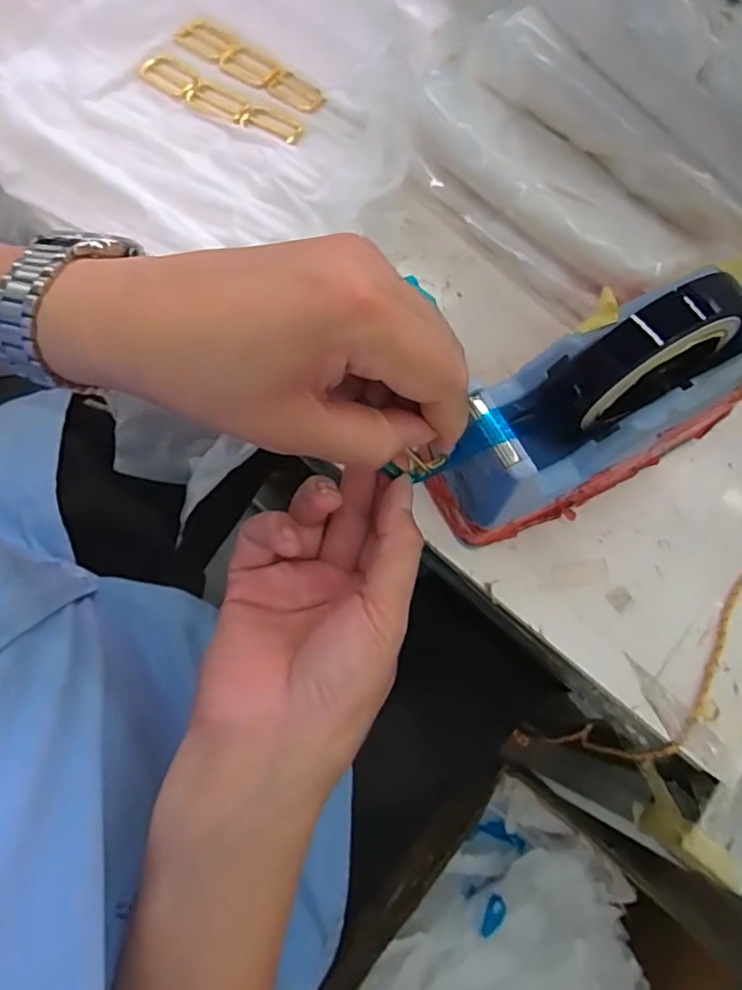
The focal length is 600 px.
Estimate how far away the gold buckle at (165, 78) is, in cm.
47.1
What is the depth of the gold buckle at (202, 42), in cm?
48.9
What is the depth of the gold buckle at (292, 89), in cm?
47.4
